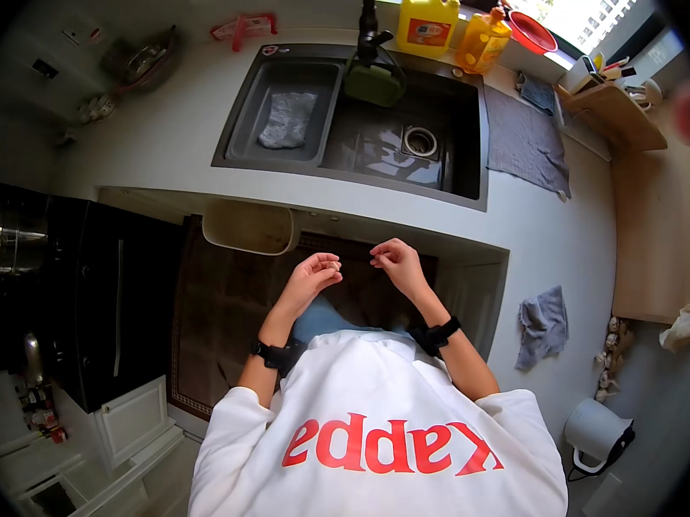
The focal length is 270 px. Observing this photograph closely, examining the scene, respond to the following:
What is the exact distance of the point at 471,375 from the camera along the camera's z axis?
34.6 cm

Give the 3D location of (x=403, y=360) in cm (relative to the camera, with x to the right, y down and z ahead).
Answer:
(8.1, 14.0, 34.3)

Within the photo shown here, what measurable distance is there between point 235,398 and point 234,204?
28.35 inches

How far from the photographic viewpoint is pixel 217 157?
22.67 inches

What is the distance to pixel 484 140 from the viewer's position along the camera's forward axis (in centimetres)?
55.1

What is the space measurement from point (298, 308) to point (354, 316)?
2.979 ft

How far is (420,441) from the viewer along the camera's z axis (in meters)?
0.204

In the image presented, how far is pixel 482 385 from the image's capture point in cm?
33.8

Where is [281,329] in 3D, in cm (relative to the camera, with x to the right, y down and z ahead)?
(-9.7, 11.0, 39.2)

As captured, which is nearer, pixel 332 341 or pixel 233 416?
pixel 233 416

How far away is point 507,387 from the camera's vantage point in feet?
1.696

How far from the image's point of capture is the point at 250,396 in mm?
334

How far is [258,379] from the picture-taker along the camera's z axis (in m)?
0.361

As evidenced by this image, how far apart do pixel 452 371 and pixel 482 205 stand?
37.1 centimetres

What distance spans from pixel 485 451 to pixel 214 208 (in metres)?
1.021

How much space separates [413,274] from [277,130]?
0.536 meters

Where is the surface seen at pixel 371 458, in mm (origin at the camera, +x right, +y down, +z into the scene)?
(25, 178, 188)

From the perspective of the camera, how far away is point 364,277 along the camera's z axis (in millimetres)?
1224

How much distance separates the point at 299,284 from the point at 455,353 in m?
0.265
